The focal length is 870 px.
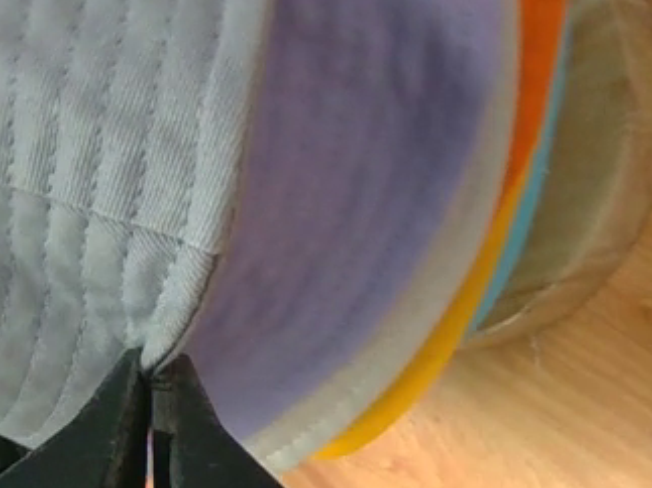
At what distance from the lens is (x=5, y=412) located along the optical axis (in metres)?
0.132

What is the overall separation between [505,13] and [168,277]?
6.9 cm

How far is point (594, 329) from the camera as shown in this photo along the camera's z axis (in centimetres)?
29.6

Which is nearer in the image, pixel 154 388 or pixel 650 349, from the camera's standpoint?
pixel 154 388

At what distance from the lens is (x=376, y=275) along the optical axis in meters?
0.148

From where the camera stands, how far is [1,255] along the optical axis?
117mm

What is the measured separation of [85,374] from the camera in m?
0.130

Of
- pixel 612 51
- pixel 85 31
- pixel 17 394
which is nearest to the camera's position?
pixel 85 31

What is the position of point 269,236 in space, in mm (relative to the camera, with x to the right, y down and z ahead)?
(-9, -1, 138)

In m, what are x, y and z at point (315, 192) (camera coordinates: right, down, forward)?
(-0.002, -0.008, 0.140)

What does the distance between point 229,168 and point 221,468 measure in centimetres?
4.1

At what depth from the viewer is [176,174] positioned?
0.374ft

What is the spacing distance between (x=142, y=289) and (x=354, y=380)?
0.053m

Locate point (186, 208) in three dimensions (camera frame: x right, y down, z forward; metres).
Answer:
(-0.019, -0.005, 0.115)

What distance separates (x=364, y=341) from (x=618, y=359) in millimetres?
159

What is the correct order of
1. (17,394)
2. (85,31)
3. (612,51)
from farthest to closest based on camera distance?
(612,51)
(17,394)
(85,31)

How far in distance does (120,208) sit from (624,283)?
213mm

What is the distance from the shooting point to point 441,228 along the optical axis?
0.485 ft

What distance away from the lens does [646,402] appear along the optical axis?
11.06 inches

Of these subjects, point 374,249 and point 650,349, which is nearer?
point 374,249

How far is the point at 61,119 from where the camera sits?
0.362 feet

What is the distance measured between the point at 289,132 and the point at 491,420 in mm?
212

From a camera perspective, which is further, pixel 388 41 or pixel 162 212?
pixel 388 41
